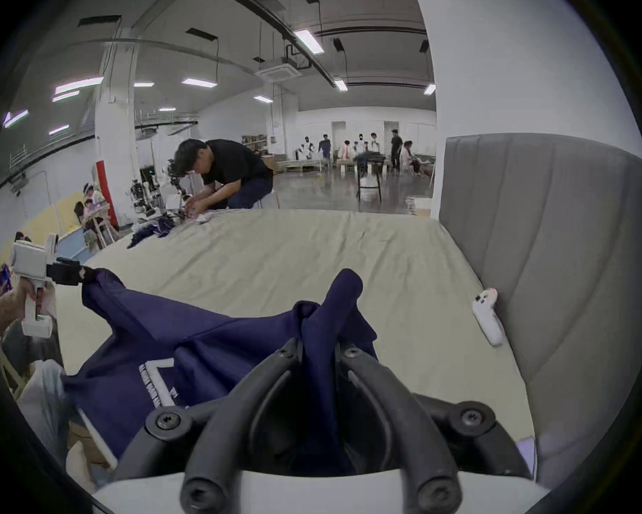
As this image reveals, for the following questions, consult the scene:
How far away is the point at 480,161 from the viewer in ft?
1.305

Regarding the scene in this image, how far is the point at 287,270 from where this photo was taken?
20.78 inches

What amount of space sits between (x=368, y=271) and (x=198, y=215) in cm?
113.7

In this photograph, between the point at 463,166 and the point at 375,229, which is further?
the point at 375,229

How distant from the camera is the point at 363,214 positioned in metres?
0.928

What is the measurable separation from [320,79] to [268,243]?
361.94 inches

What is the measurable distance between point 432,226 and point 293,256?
1.989 feet

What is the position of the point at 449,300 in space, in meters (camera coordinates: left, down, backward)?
(-0.298, 0.102, -0.390)

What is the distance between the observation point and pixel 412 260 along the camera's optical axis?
0.547 m

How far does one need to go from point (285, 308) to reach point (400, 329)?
23.9 cm

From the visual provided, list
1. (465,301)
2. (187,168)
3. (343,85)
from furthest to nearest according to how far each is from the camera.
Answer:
(343,85)
(187,168)
(465,301)

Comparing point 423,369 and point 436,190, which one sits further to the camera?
point 436,190

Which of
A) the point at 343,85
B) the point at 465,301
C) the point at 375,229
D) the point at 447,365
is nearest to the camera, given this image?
the point at 447,365

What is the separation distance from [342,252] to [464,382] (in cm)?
47.2

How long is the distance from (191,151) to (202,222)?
481 mm

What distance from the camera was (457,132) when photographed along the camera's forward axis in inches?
25.83

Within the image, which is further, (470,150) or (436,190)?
(436,190)

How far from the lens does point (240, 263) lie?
22.56 inches

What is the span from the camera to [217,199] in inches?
46.80

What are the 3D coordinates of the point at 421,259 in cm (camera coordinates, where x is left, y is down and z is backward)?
(-29.9, 0.9, -54.4)

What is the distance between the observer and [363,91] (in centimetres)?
607.7

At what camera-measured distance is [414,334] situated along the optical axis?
0.327 metres

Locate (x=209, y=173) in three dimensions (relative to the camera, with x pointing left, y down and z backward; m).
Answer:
(0.789, -0.593, -1.179)
